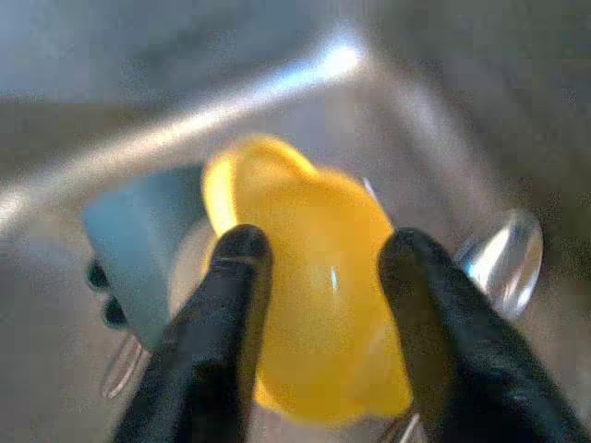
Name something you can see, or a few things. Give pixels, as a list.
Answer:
- spoon (503, 254)

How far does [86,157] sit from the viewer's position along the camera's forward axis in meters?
0.272

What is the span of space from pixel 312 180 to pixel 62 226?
0.729ft

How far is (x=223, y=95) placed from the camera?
10.66 inches

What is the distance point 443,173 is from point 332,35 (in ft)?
0.393

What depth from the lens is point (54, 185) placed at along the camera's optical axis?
10.77 inches

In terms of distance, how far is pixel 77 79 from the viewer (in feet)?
0.744

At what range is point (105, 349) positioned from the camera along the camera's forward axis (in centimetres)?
24.3

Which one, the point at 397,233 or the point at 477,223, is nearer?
the point at 397,233

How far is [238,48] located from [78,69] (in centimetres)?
9.9

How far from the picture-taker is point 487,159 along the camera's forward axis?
0.743ft

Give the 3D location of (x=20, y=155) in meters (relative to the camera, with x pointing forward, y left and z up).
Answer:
(0.253, 0.190, 0.046)

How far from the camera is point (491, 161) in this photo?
0.737 feet

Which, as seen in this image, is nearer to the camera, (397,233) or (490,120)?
(397,233)

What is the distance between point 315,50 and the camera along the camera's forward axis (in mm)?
262

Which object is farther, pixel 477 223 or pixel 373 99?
pixel 373 99

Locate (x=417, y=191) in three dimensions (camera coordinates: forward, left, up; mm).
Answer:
(246, -79, 21)

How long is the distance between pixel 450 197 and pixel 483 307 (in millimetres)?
186
